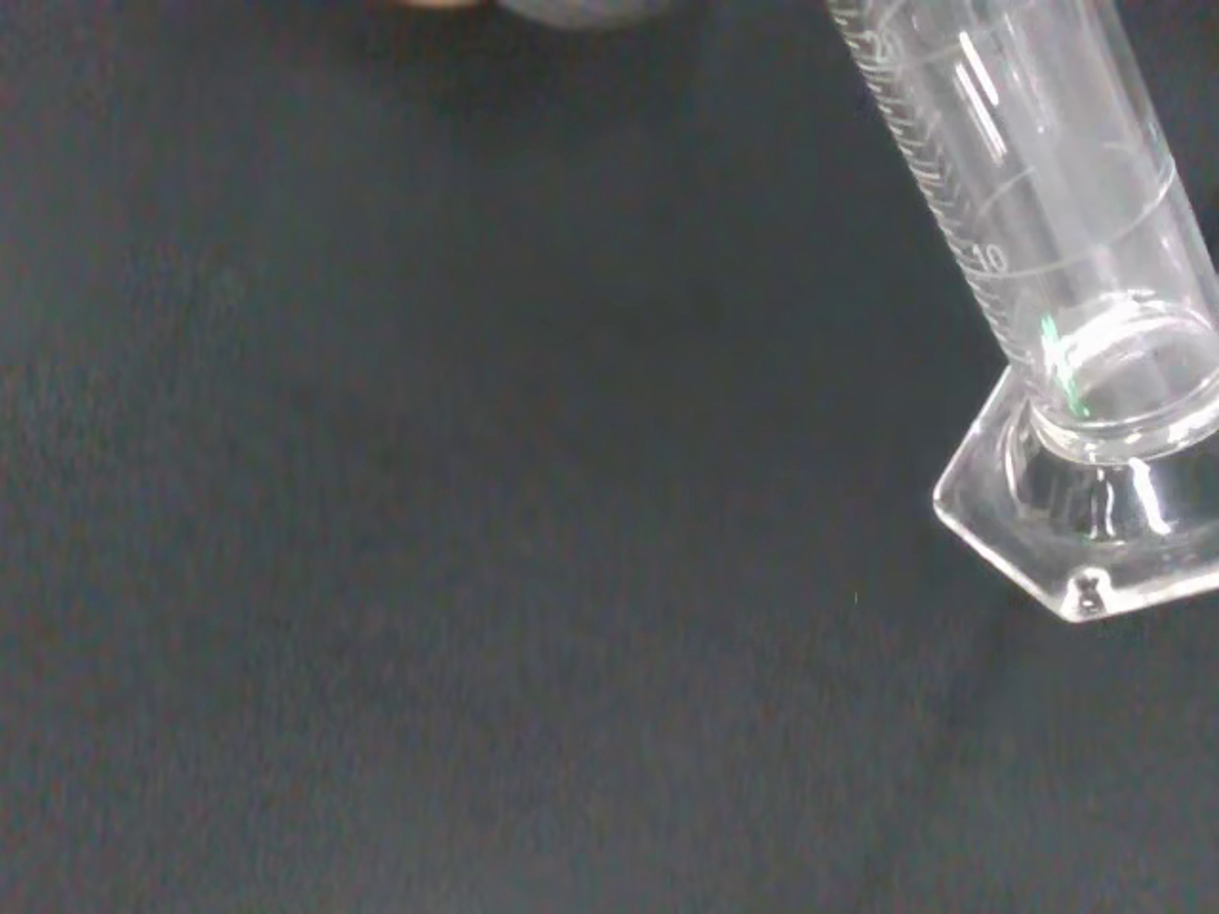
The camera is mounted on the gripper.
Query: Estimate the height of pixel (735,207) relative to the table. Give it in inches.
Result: 0.0 inches
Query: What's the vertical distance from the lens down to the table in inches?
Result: 12.0 inches
